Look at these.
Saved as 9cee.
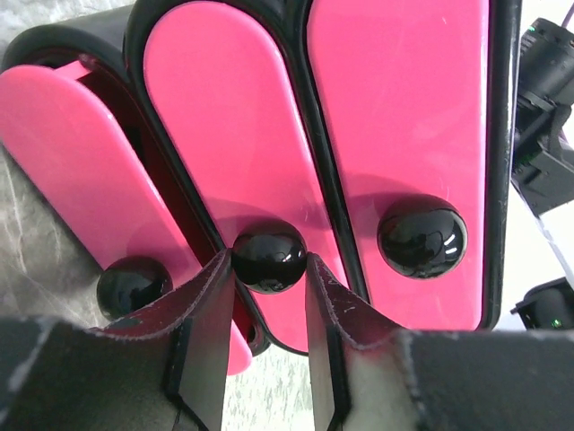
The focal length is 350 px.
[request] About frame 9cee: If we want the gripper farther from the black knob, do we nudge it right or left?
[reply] left
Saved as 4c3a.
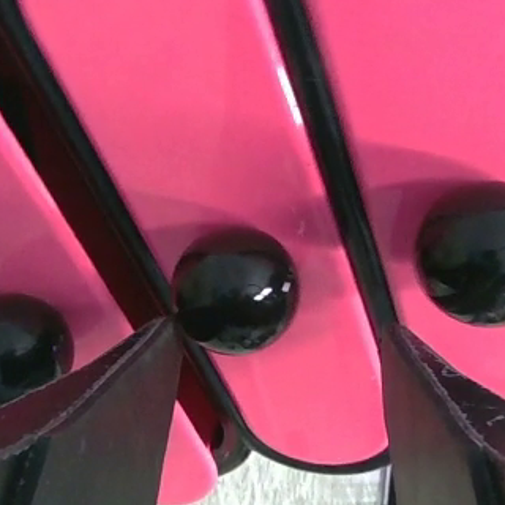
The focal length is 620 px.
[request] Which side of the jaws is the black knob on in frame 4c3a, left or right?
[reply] left
